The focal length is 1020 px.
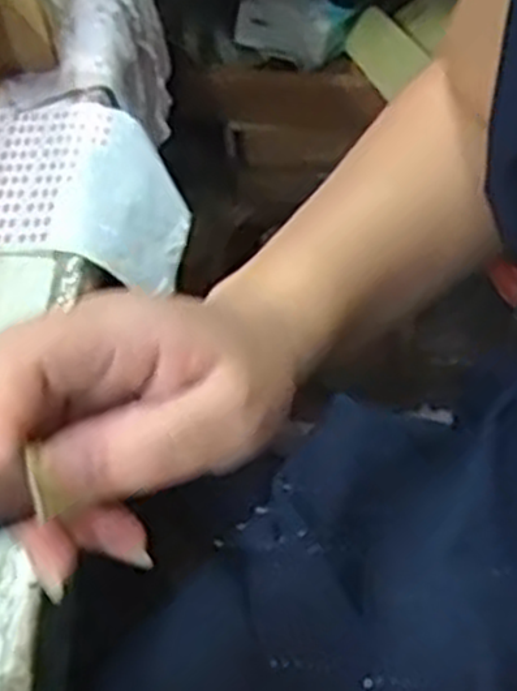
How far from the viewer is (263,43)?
97.4 centimetres

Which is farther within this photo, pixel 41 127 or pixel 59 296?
pixel 41 127

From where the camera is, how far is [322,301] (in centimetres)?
35.1

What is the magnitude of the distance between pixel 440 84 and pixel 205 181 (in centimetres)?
53.9

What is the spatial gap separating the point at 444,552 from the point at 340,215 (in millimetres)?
130

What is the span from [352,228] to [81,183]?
0.542 ft

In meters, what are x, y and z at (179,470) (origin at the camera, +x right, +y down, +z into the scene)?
(-0.022, 0.033, 0.279)

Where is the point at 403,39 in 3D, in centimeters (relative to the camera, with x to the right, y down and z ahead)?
(14.2, -29.9, 97.5)

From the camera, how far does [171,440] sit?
27.6 cm

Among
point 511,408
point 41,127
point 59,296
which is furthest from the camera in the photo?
point 41,127

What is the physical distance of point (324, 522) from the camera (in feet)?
1.510

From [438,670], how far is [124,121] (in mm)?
304

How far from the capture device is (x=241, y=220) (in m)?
0.995

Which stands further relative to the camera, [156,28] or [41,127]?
[156,28]

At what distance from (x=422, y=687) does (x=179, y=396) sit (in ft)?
0.538

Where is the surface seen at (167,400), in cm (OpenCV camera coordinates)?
(-2.6, 1.5, 28.6)

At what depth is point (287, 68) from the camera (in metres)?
0.974

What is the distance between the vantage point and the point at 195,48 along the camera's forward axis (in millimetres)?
939

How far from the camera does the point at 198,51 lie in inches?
37.06

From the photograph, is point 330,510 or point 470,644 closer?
point 470,644

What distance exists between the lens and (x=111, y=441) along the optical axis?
0.889ft

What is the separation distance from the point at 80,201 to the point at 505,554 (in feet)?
0.842

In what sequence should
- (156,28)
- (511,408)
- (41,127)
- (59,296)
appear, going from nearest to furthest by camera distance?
(511,408) → (59,296) → (41,127) → (156,28)
